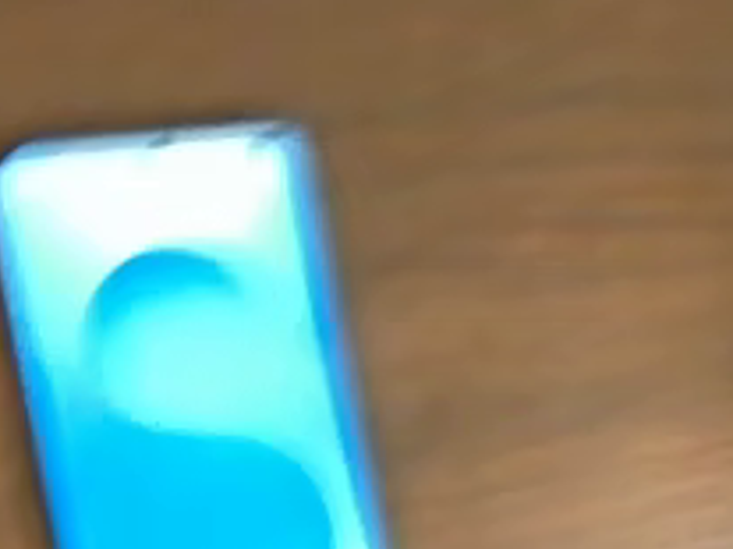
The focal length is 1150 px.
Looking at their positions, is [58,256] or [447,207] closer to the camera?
[58,256]

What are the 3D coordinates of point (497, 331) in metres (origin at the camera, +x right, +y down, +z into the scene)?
(0.038, 0.016, 0.332)

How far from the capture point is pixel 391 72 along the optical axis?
34.1 centimetres

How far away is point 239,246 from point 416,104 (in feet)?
0.222

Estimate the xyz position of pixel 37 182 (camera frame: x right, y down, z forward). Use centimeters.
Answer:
(-7.7, -2.1, 30.7)

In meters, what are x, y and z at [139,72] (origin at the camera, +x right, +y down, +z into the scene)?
(-0.056, -0.051, 0.325)

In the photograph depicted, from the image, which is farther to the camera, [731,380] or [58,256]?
[731,380]

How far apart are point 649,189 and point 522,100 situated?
0.048 metres

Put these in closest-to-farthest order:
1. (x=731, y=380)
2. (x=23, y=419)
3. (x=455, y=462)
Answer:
(x=23, y=419) < (x=455, y=462) < (x=731, y=380)

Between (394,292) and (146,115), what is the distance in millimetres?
78

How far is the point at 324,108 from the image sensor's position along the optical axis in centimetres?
33.5

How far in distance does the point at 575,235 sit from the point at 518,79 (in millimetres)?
49

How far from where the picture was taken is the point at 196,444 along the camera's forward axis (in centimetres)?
30.2

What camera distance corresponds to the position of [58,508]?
0.961ft

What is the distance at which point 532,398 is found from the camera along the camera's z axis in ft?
1.083

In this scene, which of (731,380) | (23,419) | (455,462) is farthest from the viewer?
(731,380)

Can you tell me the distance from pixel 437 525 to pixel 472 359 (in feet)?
0.158

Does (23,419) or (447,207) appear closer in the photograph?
(23,419)

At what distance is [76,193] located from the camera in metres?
0.309

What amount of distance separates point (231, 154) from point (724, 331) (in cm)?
15.5

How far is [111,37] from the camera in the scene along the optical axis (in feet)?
1.067

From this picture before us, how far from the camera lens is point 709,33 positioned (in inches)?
14.58

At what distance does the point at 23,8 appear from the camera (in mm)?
322
